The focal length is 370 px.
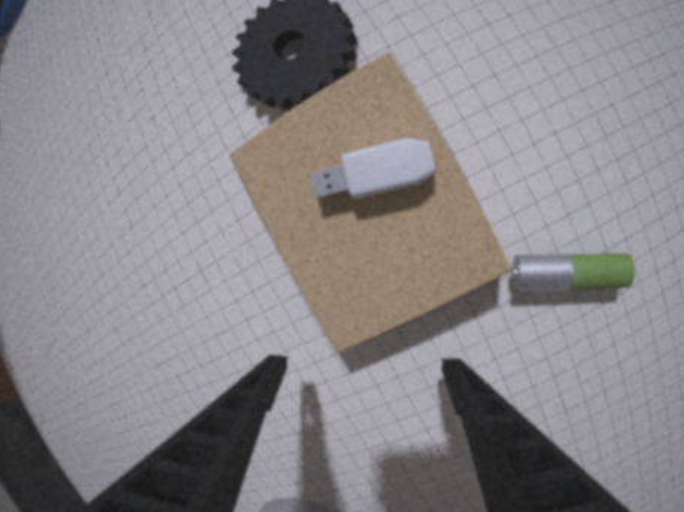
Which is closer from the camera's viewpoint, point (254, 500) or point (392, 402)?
point (392, 402)

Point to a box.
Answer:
(374,237)

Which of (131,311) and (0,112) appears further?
(0,112)

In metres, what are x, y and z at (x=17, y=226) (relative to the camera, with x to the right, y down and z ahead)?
(-0.264, -0.024, 0.218)

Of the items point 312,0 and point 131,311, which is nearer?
point 312,0

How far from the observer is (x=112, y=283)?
192 millimetres

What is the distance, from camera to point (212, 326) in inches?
6.94

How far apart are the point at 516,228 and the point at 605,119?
6.2 centimetres

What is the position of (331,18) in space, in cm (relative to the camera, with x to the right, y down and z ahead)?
(-0.5, -9.6, 12.9)

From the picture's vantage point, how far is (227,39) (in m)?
0.152

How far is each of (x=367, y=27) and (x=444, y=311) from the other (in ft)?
0.409

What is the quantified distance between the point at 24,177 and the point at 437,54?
0.295 m

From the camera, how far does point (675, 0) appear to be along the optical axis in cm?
9.3

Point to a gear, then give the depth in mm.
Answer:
[304, 67], 135 mm

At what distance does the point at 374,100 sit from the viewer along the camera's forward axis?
0.117 m

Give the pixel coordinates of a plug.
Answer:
(377, 170)

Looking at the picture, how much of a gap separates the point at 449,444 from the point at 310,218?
123 millimetres

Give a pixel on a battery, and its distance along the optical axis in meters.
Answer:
[572, 271], 0.118 meters

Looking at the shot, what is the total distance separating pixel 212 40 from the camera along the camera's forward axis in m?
0.154

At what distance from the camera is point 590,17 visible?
0.110 m

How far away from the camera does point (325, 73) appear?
0.133 meters
